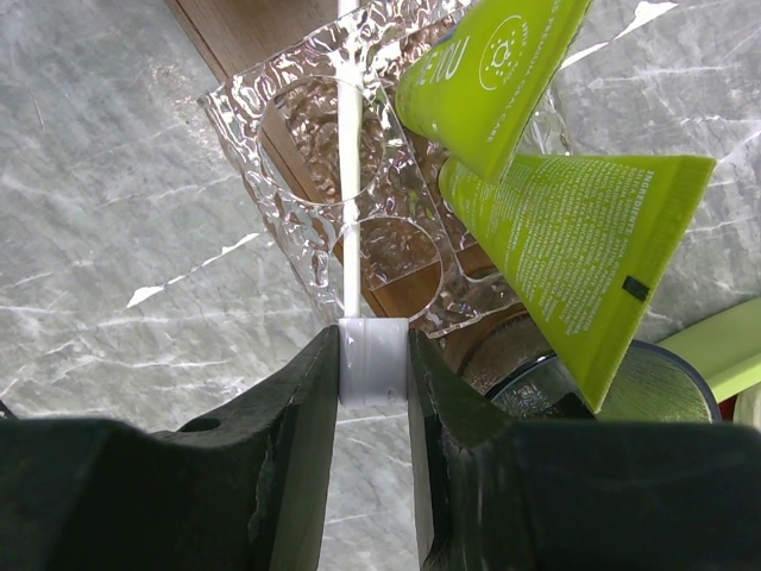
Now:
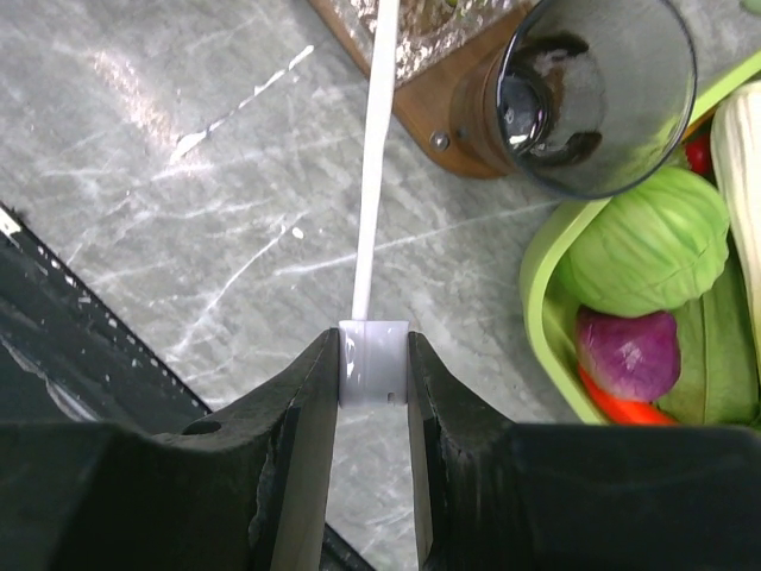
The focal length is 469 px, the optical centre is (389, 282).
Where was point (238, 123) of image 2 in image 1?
[200, 280]
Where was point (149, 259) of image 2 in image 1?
[89, 403]
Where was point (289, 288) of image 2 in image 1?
hidden
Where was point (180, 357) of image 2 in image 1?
hidden
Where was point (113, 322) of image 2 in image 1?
hidden
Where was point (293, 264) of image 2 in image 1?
hidden
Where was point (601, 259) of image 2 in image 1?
hidden
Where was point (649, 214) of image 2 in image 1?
hidden
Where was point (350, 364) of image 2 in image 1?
moved
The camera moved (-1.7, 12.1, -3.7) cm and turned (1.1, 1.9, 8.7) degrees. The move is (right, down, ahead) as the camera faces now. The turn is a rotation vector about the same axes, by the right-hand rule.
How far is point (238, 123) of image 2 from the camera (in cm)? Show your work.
In image 1: (200, 280)
Lens distortion: small
With the camera's turn undone = (200, 280) rotated by (-1.1, -1.9, -8.7) degrees = (184, 319)
Disparity in y = 319 - 123 = 196 px
Pixels from centre = 319 - 282 = 37 px
Depth = (focal length × move down - pixels from centre × move ahead) / disparity = (469 × 12.1 - 37 × (-3.7)) / 196 = (5674.9 - (-136.9)) / 196 = 5811.8 / 196 = 29.7 cm
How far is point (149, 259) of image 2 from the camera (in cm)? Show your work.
In image 1: (89, 403)
Lens distortion: small
With the camera's turn undone = (89, 403) rotated by (-1.1, -1.9, -8.7) degrees = (88, 462)
Disparity in y = 462 - 259 = 203 px
Pixels from centre = 462 - 282 = 180 px
Depth = (focal length × move down - pixels from centre × move ahead) / disparity = (469 × 12.1 - 180 × (-3.7)) / 203 = (5674.9 - (-666)) / 203 = 6340.9 / 203 = 31.2 cm
